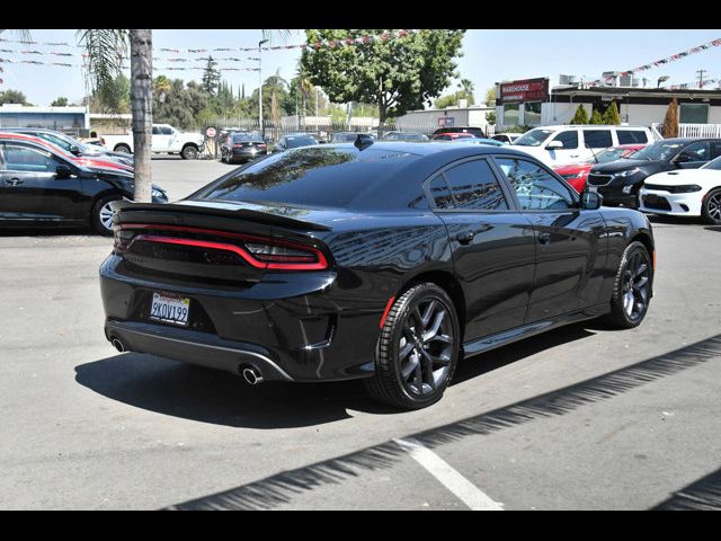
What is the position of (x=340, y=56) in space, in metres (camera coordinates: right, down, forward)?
(-1.05, -11.39, 47.22)

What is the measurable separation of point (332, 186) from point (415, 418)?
4.92ft

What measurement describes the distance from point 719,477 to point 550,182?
3.06m

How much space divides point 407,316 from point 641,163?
15.0m

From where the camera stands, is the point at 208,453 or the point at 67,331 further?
the point at 67,331

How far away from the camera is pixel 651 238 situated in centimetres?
773

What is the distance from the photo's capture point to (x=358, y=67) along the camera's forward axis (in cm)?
4734

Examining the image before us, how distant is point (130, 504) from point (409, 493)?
4.01 ft

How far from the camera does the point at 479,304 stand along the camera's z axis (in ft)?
18.5

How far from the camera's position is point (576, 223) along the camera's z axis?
6.63 metres

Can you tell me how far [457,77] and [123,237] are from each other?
4749 cm

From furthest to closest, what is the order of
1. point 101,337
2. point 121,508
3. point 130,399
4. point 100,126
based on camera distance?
point 100,126 → point 101,337 → point 130,399 → point 121,508

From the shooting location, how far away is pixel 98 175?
44.2ft

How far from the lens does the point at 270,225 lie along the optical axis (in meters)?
4.66

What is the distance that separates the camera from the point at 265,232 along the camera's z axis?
4641mm

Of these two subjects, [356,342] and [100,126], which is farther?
[100,126]

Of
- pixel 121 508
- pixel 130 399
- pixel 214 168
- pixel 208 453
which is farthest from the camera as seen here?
pixel 214 168

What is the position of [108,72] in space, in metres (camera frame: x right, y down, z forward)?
(-3.91, -3.07, 13.73)

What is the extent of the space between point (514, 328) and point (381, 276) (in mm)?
1525

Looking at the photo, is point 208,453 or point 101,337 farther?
point 101,337

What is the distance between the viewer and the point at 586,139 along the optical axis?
2300 cm

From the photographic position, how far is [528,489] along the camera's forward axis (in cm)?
402

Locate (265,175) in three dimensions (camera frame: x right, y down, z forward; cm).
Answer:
(-64, -64, 591)
